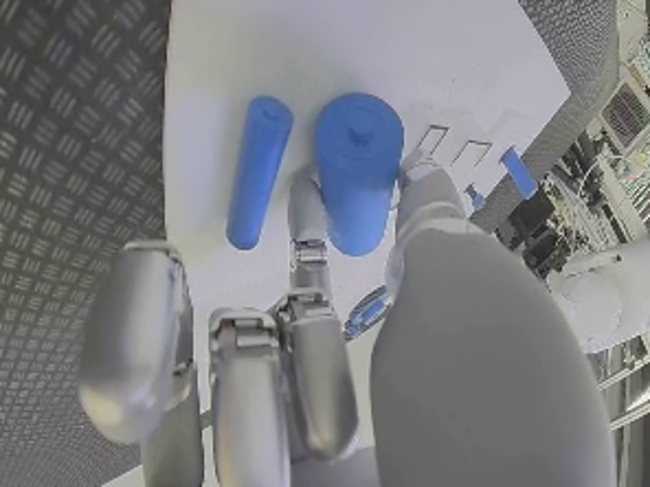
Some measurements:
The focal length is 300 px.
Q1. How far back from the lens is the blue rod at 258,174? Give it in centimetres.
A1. ~9.5 cm

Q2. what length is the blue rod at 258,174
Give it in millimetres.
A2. ~52 mm

